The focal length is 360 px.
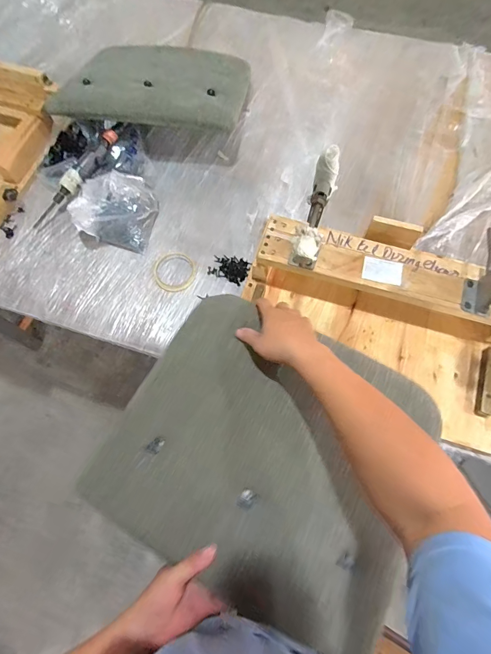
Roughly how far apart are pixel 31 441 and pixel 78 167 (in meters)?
1.175

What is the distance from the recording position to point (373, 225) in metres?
0.729

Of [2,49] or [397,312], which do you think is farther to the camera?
[2,49]

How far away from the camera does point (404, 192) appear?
2.806 feet

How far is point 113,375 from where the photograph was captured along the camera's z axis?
59.97 inches

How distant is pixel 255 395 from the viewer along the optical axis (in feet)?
1.747

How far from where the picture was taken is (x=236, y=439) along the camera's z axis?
0.515m

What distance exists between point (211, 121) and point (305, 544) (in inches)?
32.71

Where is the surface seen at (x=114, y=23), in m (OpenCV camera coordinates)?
(-0.422, -0.976, 1.143)

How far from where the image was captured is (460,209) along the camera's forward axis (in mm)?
825

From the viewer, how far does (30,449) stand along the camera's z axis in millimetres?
1462

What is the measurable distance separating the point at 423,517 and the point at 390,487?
0.034m

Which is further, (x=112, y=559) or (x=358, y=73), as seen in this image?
(x=112, y=559)

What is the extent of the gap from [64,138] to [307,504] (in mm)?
999

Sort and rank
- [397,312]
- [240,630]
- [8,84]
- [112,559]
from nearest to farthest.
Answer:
[240,630], [397,312], [8,84], [112,559]

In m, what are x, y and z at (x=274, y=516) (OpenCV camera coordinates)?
(0.038, 0.254, 0.477)

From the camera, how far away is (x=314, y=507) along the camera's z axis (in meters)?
0.482

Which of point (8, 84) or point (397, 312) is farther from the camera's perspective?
point (8, 84)

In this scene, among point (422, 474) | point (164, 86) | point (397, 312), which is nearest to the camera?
point (422, 474)

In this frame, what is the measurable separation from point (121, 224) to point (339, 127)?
0.630m

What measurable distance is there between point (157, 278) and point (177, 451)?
0.408m

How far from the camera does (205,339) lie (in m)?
0.569

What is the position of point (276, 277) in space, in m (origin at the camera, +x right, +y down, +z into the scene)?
(0.068, -0.108, 0.774)
